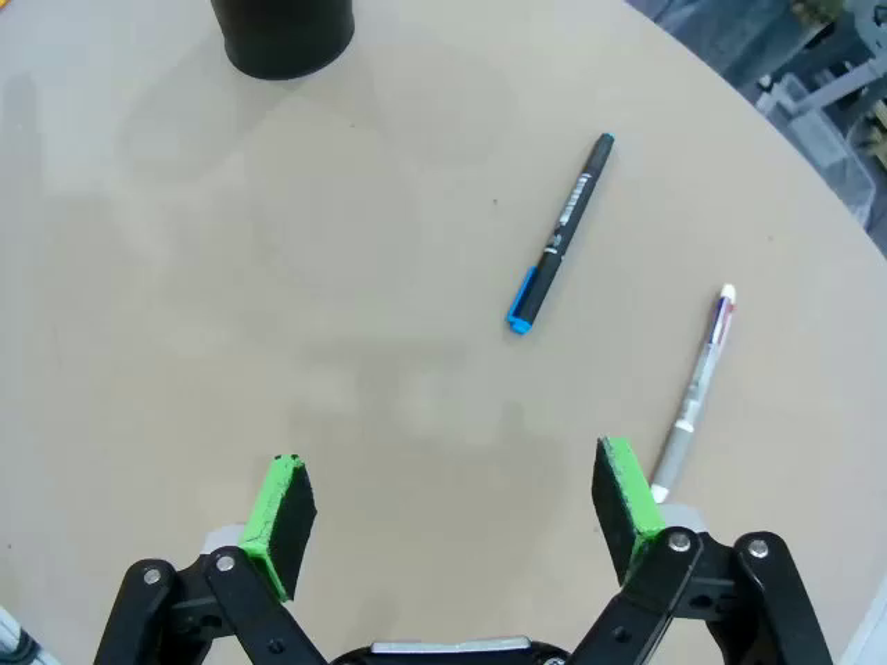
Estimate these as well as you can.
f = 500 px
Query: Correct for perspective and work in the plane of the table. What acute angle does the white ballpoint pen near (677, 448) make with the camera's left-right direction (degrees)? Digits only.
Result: 66
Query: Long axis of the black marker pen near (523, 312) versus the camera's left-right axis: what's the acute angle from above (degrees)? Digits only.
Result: 63
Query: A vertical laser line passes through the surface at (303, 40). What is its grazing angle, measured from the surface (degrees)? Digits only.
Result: 3
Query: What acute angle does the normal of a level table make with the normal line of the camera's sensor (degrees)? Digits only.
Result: 10
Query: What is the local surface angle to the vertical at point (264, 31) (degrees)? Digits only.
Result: 1
